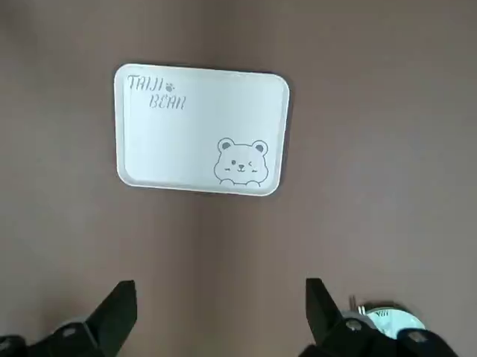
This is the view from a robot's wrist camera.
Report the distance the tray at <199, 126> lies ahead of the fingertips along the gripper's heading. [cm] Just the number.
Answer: 39.1
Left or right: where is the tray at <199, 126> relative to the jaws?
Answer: left
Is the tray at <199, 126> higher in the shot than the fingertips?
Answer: yes
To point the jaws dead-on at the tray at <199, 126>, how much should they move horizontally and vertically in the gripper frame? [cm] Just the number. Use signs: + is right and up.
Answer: (-6.7, 10.8)
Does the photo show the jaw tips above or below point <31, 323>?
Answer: above
